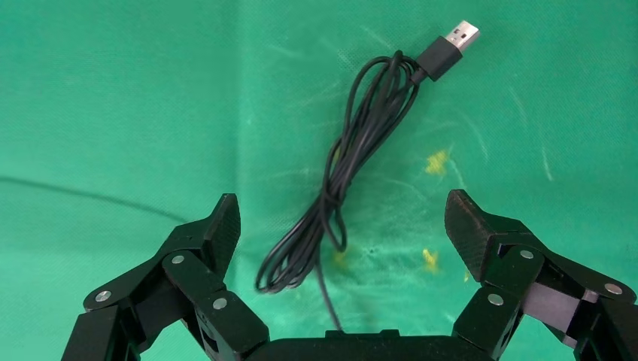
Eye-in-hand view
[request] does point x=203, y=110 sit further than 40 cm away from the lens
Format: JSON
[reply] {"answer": false}
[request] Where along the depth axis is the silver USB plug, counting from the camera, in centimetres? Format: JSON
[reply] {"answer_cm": 17.1}
